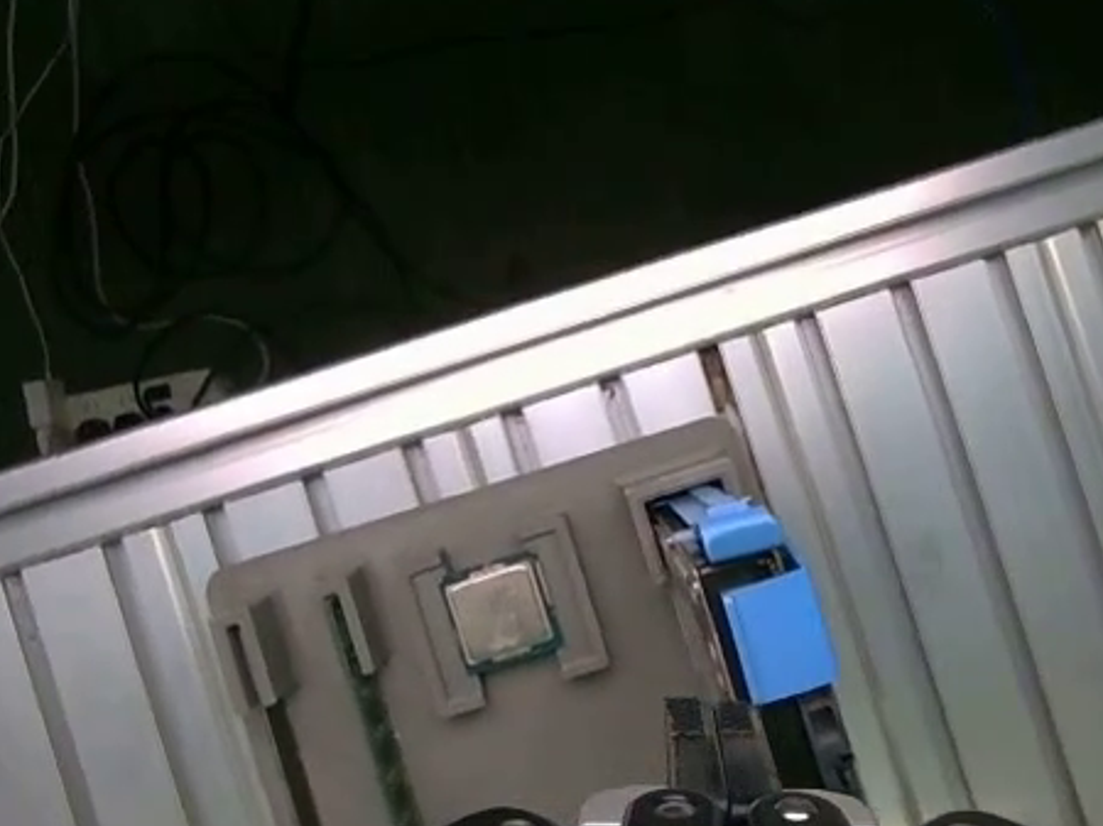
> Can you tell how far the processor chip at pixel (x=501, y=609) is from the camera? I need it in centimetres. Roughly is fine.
Approx. 35 centimetres
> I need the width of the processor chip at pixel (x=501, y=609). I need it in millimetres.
Approx. 34 millimetres
